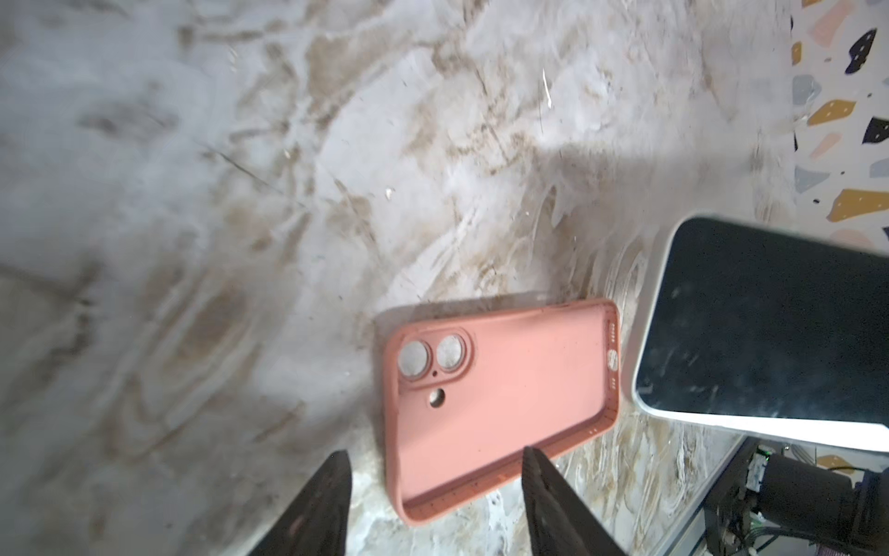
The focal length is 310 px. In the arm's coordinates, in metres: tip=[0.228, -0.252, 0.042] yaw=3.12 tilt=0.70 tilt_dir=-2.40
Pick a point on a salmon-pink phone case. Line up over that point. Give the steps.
Salmon-pink phone case: pixel (529, 388)
Where the gripper would land: (393, 433)
Error right in the picture ≈ 0.076 m
Error up in the picture ≈ 0.005 m
Picture right, in the arm's axes = (cos(yaw), sin(yaw)) = (cos(3.12), sin(3.12)) = (-1.000, 0.022)
Picture up, in the arm's axes = (-sin(yaw), cos(yaw)) = (-0.022, -1.000)
Move = error right · picture right + error up · picture up = 0.076 · (-1.000, 0.022) + 0.005 · (-0.022, -1.000) = (-0.076, -0.003) m
Target = tip + move = (0.228, -0.252) + (-0.076, -0.003) = (0.152, -0.255) m
Length of the move = √((-0.076)² + (-0.003)²) = 0.076 m
Lined up before moving (within 0.02 m)? 0.076 ≥ 0.02, so no
